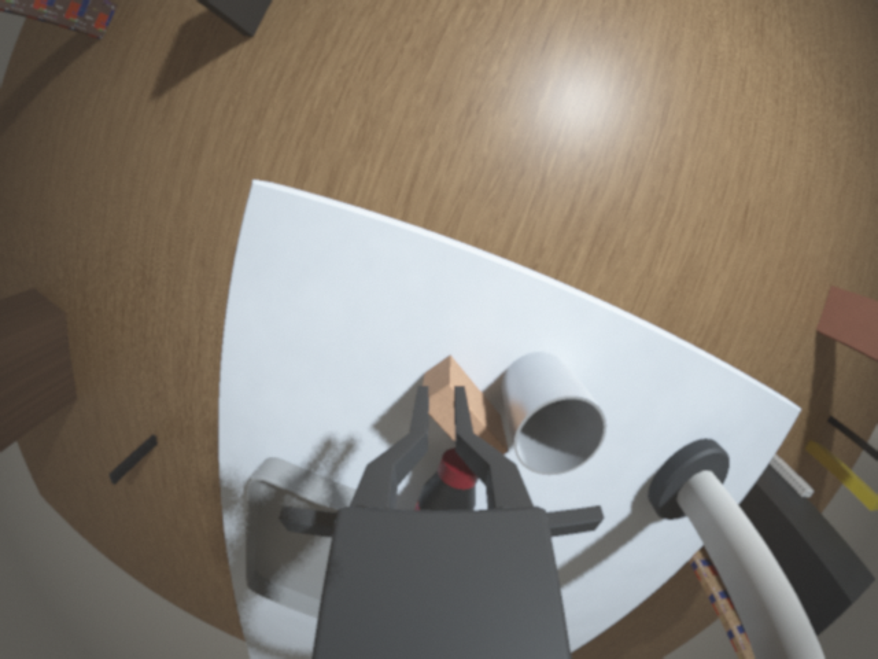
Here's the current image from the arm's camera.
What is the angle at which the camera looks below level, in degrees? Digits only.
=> 72
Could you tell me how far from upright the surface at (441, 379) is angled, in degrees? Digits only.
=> 0
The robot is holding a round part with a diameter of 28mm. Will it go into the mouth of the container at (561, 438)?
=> Yes.
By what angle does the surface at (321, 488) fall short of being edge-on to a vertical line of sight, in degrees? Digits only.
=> 0
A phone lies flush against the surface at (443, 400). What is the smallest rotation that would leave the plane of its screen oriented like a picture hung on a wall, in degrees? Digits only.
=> 89
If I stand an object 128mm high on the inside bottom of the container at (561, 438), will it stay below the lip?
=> No.
